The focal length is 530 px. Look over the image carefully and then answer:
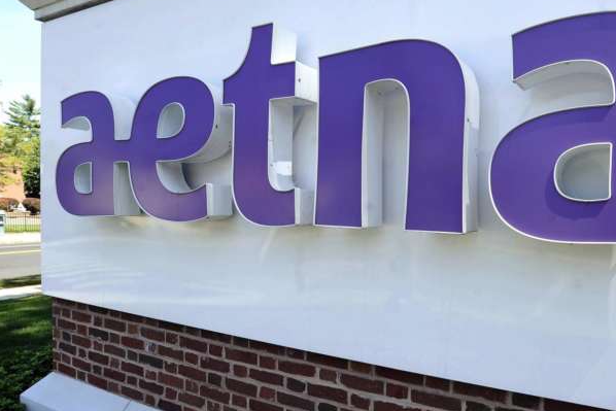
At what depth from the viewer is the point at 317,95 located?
9.15ft

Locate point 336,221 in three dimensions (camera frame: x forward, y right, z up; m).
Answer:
(2.59, 0.14, -0.08)

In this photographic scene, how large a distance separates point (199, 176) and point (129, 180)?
20.8 inches

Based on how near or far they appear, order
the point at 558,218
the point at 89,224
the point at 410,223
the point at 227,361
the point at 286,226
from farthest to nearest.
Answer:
the point at 89,224 → the point at 227,361 → the point at 286,226 → the point at 410,223 → the point at 558,218

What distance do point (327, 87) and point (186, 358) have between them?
204 centimetres

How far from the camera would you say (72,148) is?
396 cm

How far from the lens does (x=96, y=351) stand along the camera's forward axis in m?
4.19

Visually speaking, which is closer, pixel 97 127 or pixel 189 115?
pixel 189 115

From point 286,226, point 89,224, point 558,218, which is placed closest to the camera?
point 558,218

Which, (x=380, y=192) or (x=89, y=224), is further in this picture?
(x=89, y=224)

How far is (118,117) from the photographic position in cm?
368

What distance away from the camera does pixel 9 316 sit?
8467 millimetres

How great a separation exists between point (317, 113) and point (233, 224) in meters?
0.91

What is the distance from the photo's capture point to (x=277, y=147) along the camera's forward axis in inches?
113

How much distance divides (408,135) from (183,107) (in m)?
1.49

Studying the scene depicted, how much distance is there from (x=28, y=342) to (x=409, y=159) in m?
6.41

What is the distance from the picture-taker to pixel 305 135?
2.93m

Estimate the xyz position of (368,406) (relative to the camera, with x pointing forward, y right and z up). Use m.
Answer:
(2.70, 0.31, -1.05)

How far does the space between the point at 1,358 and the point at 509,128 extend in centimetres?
619

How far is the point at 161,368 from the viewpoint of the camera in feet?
12.2

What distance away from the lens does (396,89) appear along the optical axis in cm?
256

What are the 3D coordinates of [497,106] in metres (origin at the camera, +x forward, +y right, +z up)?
(2.31, 0.83, 0.43)

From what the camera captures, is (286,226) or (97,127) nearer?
(286,226)
